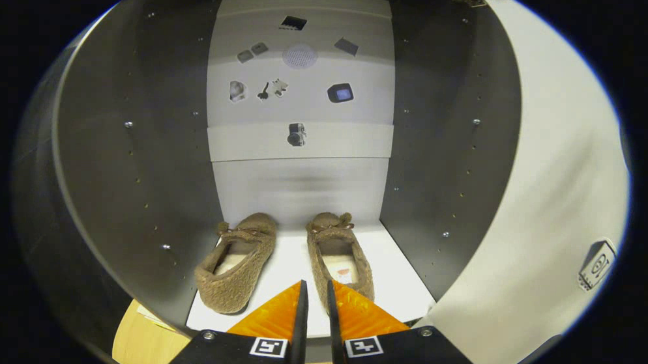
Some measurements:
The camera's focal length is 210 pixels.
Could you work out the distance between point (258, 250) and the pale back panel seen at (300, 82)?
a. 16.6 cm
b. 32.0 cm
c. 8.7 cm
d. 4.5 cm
b.
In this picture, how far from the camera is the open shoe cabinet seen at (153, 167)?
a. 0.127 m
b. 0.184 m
b.
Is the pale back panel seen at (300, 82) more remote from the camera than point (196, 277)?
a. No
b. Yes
b.
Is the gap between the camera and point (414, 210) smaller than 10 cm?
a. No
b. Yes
a.
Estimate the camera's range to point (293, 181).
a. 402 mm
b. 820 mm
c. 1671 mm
a.
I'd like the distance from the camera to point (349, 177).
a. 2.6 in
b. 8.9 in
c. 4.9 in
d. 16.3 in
d.
